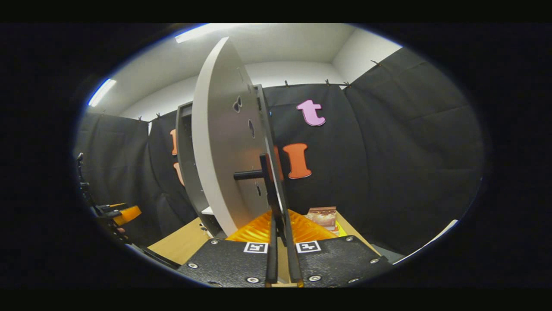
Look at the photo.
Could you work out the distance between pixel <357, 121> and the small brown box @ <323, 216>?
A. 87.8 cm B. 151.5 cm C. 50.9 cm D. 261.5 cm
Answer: A. 87.8 cm
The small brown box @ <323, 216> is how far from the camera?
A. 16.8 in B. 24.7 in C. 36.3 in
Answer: B. 24.7 in
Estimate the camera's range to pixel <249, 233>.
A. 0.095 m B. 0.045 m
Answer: A. 0.095 m
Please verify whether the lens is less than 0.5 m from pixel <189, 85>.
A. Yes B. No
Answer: B. No
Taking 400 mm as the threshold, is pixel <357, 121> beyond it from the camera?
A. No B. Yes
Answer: B. Yes
